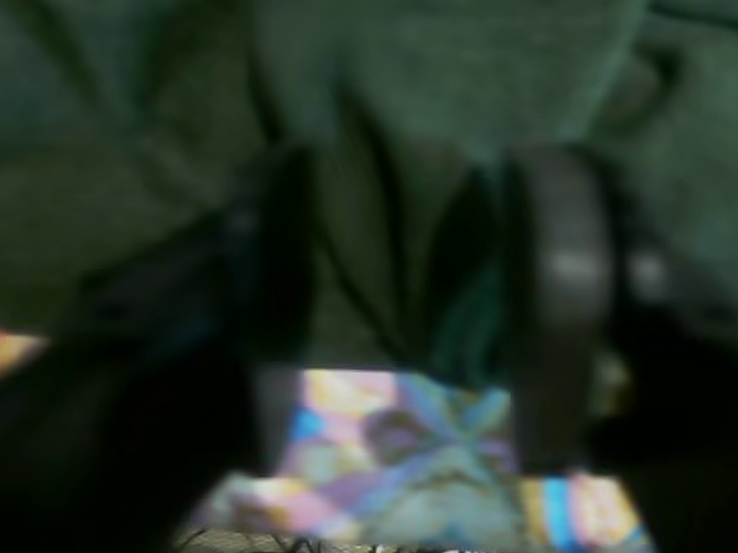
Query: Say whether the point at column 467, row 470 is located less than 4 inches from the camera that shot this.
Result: No
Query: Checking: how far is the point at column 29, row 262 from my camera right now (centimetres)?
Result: The point at column 29, row 262 sits about 13.8 centimetres away.
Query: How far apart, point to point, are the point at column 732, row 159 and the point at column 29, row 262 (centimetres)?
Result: I get 12.8 centimetres.
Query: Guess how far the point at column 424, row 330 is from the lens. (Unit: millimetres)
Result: The depth is 146 millimetres.
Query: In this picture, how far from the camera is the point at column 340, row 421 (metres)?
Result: Roughly 0.167 metres.
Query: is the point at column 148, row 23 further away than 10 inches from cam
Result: No
